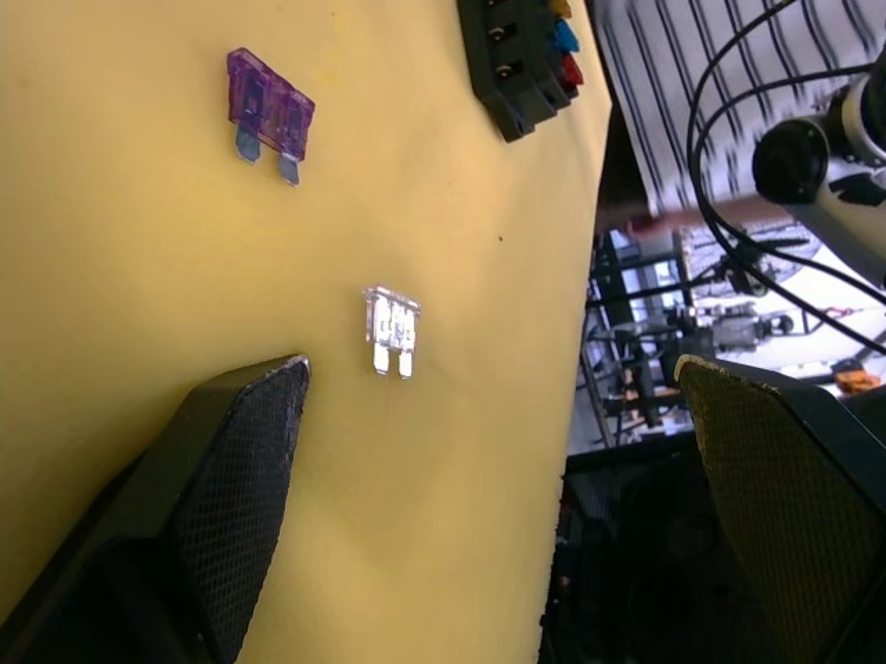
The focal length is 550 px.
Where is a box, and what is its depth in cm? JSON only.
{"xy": [515, 62], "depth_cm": 20.6}
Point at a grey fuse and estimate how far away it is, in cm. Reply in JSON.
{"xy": [392, 327], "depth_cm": 12.2}
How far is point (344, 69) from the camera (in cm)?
12.8
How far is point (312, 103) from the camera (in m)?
0.108
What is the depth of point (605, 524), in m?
0.338
